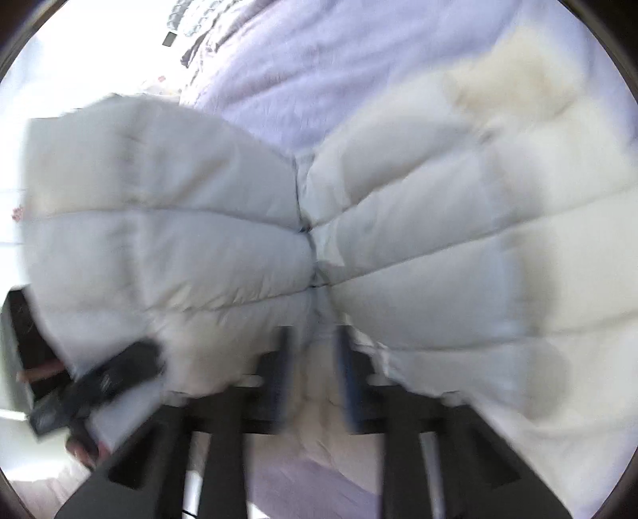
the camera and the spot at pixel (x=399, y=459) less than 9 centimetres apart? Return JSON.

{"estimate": true}

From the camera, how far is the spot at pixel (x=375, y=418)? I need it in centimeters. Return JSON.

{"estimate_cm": 6.1}

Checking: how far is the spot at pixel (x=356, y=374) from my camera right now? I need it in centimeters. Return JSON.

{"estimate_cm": 7.7}

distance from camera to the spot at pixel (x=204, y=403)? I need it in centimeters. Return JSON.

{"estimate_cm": 6.1}

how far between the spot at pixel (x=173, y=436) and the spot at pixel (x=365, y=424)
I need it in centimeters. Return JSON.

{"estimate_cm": 5.5}

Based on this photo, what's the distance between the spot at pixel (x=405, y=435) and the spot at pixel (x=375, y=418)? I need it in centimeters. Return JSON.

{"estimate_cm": 1.2}

